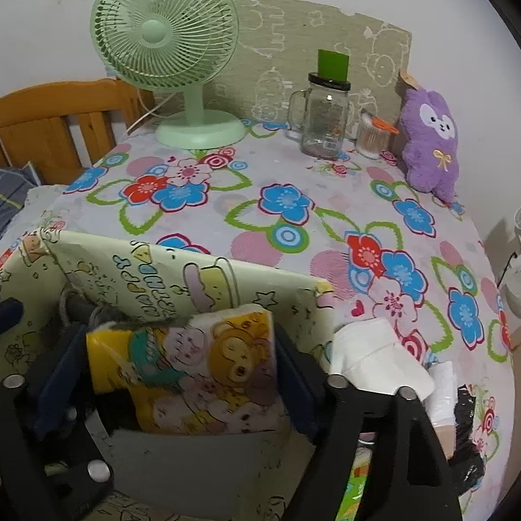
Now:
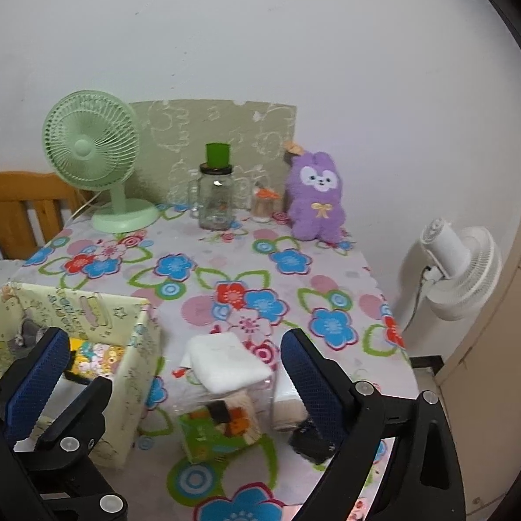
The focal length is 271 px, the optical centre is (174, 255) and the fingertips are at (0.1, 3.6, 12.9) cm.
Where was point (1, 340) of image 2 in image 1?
[28, 332]
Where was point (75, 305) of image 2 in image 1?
[171, 278]
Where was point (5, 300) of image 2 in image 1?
[31, 263]
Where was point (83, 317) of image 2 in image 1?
[185, 298]
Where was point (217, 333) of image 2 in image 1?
[367, 318]
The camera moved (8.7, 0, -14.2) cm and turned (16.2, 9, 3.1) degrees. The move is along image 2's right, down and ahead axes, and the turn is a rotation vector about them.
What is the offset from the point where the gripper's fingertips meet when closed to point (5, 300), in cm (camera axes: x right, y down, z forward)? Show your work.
Match in image 1: (31, 263)
Lens distortion: too large to triangulate
Depth ~ 28.7 cm
Right of the camera ~ -21.1 cm
Down from the camera ~ 5.7 cm
From the fingertips = (right, down, depth) - fingertips = (-21.1, 5.7, 28.7) - (0.1, 3.6, 12.9) = (-21.2, 2.1, 15.8) cm
Would the fingertips close on that exact spot? no
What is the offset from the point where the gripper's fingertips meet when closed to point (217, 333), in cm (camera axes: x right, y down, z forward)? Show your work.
Match in image 1: (367, 318)
Lens distortion: too large to triangulate
Depth ~ 31.8 cm
Right of the camera ~ 5.3 cm
Down from the camera ~ 9.6 cm
From the fingertips = (right, down, depth) - fingertips = (5.3, 9.6, 31.8) - (0.1, 3.6, 12.9) = (5.2, 6.0, 18.9) cm
Would the fingertips close on that exact spot? no
